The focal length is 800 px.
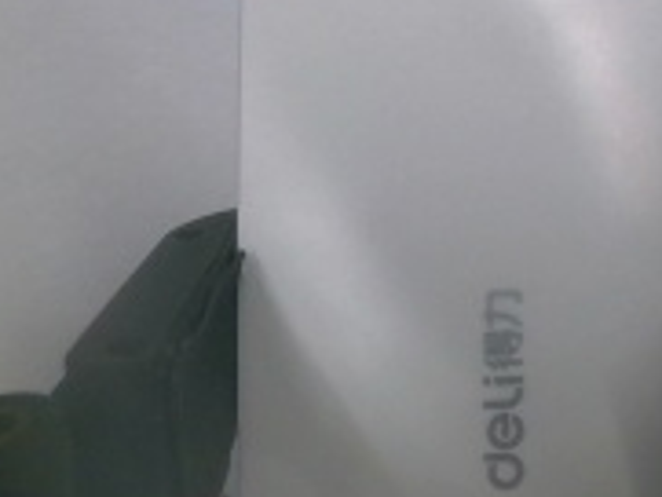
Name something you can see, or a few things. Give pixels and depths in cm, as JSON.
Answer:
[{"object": "white eraser", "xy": [495, 290], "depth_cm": 7.5}]

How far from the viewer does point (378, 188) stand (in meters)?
0.078

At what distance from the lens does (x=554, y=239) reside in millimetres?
76

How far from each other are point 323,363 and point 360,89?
2.7cm

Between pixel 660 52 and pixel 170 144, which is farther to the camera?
pixel 170 144

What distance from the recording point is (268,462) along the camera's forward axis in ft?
0.257

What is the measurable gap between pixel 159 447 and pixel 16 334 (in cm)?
12.0

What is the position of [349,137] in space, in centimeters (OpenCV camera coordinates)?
(0.2, -1.1, 7.9)

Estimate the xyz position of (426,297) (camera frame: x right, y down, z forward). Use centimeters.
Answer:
(0.9, 0.5, 7.6)

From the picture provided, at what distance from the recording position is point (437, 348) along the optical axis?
7.5 centimetres

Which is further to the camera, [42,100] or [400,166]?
[42,100]

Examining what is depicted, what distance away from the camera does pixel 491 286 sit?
2.97 inches

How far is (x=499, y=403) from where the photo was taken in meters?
0.075

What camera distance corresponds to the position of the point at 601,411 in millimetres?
74

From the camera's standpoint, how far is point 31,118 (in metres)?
0.201
